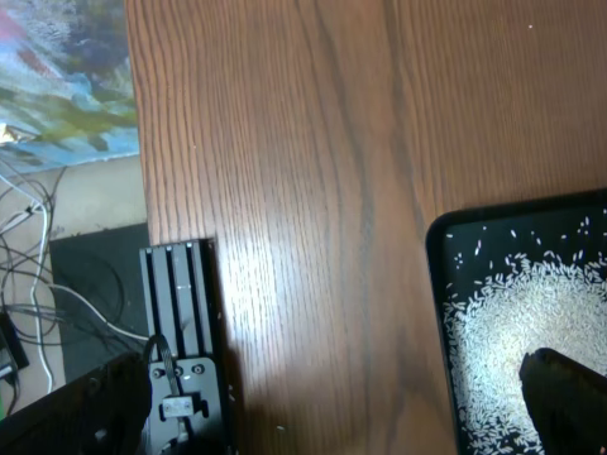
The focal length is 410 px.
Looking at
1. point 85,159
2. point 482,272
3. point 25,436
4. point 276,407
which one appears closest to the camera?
point 25,436

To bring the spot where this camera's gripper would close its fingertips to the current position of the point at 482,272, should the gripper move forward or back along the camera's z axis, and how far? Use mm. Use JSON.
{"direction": "forward", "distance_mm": 248}

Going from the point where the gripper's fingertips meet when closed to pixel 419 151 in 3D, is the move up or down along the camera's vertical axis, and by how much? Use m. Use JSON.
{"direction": "up", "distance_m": 0.102}

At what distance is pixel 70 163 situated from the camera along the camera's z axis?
1345 mm

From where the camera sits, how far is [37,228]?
4.577 ft

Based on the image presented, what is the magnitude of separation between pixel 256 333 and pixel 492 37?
13.44 inches

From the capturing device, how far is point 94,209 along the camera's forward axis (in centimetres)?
135.7

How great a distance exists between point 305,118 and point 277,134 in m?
0.030

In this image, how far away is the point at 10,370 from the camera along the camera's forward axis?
4.492 ft

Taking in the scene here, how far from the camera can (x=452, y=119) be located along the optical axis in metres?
0.355

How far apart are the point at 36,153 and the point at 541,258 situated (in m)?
1.323

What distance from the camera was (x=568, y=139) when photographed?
13.15 inches

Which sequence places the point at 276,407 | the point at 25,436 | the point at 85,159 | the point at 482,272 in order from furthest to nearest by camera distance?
the point at 85,159 > the point at 276,407 > the point at 482,272 > the point at 25,436

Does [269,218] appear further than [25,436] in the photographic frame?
Yes

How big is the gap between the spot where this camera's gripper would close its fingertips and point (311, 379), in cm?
29.8

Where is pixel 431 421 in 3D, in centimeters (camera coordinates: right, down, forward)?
(11.3, 17.0, 35.1)

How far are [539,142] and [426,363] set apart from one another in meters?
0.216

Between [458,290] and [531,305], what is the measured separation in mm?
62

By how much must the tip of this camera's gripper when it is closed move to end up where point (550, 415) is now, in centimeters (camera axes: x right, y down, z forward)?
(4.2, 0.3, -1.9)

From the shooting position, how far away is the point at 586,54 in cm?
33.3

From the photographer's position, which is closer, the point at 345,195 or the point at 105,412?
the point at 105,412

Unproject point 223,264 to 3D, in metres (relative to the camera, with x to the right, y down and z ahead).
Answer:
(-0.075, 0.035, 0.395)

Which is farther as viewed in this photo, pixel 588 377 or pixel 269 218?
pixel 269 218

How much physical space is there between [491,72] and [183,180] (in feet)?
0.982

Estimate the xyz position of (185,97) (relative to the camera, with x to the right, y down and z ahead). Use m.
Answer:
(-0.114, -0.126, 0.408)

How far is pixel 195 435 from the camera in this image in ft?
1.194

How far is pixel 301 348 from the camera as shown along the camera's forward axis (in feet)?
1.236
